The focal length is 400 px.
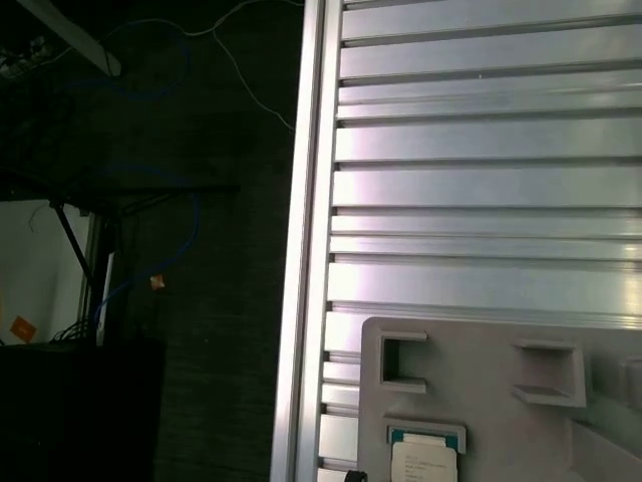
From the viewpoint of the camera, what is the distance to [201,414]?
1.071 m

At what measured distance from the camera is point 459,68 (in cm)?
31.8

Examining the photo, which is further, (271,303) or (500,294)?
(271,303)

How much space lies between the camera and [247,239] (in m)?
1.115

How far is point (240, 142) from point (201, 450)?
86.7 cm

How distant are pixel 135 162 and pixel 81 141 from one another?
8.15 inches

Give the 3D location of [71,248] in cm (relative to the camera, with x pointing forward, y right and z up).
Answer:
(105.1, -66.9, -0.7)

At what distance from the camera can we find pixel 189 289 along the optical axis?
111.8 cm

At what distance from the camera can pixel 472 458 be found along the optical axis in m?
0.286

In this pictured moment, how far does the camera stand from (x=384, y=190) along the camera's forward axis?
31.6cm

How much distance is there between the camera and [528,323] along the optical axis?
0.960 feet

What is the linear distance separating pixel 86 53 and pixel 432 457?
1.399 meters

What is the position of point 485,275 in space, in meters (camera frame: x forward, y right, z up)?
(0.302, 0.125, -0.023)

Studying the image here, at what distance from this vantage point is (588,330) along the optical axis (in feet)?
0.945

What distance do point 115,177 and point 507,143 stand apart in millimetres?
1207

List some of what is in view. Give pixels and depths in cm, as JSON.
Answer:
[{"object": "tray", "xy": [480, 402], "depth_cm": 28.9}, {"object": "cpu", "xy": [424, 464], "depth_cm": 26.5}]

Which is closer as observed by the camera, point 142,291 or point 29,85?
point 142,291

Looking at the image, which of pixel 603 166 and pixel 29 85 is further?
pixel 29 85
